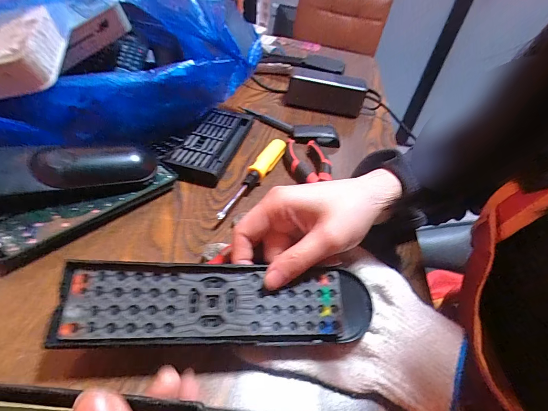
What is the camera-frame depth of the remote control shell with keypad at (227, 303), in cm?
19.9
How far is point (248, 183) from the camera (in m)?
0.327
